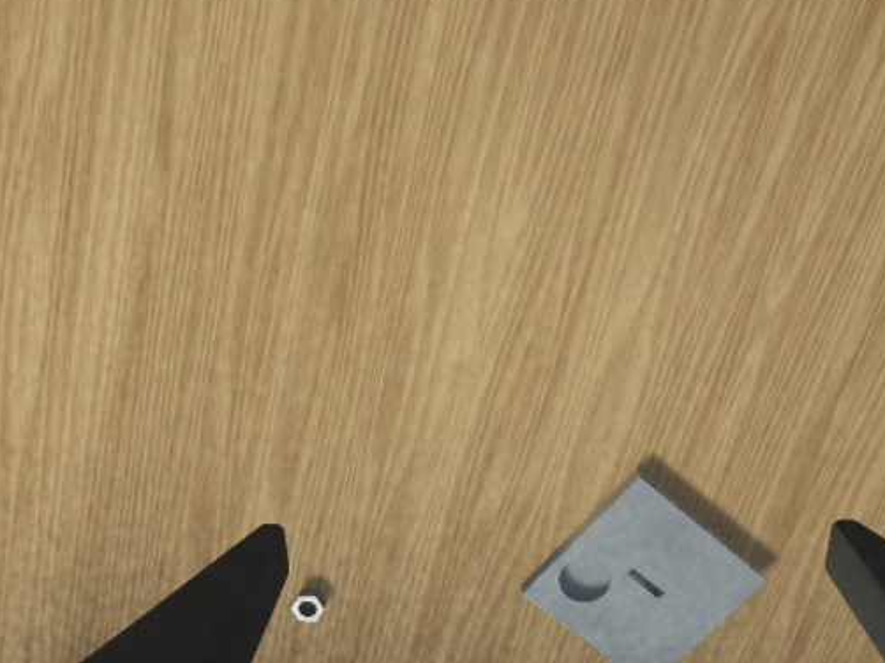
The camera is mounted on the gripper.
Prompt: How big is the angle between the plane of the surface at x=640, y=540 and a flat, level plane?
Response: About 0°

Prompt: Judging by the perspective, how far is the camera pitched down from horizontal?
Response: About 74°

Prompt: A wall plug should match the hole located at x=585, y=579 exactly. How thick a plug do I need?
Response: About 2.9 cm

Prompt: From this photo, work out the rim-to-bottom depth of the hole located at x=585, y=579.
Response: About 0.7 cm

